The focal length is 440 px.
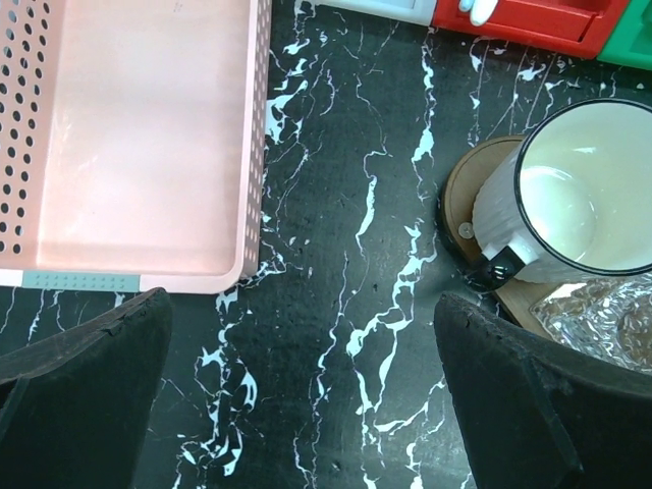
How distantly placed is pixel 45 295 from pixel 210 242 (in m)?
0.148

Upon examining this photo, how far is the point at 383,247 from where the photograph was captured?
341 millimetres

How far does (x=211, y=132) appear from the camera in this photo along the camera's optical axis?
36.4 cm

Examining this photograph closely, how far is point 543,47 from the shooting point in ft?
1.081

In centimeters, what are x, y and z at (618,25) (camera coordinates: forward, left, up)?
(30.4, -19.8, 14.8)

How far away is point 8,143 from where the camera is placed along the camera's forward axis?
1.072 feet

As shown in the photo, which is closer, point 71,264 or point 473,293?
point 473,293

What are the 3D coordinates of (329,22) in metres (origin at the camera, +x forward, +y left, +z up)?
(0.370, -0.003, 0.186)

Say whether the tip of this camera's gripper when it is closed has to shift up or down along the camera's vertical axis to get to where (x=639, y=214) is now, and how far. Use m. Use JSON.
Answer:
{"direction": "up", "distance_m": 0.035}

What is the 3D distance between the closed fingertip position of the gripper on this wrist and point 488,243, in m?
0.168

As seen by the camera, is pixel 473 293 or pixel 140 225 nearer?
pixel 473 293

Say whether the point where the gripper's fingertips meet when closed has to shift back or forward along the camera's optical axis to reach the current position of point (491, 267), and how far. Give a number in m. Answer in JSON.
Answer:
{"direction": "forward", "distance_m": 0.076}

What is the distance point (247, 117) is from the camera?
0.898 feet

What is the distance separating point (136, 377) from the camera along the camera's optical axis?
0.116 metres

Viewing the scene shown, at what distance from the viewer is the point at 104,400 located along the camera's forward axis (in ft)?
0.322

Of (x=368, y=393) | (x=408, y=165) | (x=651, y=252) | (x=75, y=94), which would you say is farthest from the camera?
(x=75, y=94)

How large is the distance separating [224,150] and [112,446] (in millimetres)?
290

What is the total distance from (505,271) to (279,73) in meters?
0.248

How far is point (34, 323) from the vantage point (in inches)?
13.89

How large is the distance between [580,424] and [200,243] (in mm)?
315

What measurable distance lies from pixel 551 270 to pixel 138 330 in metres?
0.206

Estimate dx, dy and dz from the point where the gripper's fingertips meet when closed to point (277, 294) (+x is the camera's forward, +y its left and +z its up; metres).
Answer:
(0.193, 0.030, -0.020)

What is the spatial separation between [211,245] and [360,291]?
124 millimetres

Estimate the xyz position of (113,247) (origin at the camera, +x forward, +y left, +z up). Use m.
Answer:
(0.355, 0.175, -0.002)

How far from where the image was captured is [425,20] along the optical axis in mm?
337

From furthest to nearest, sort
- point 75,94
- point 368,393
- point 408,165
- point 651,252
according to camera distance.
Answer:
point 75,94
point 408,165
point 368,393
point 651,252

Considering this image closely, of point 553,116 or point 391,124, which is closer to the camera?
point 553,116
